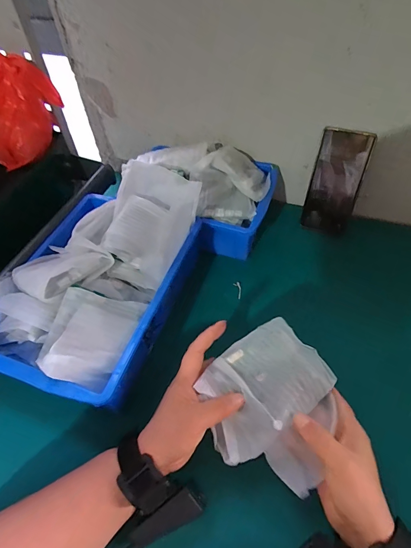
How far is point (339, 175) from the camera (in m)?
0.530
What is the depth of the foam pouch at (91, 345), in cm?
38.1
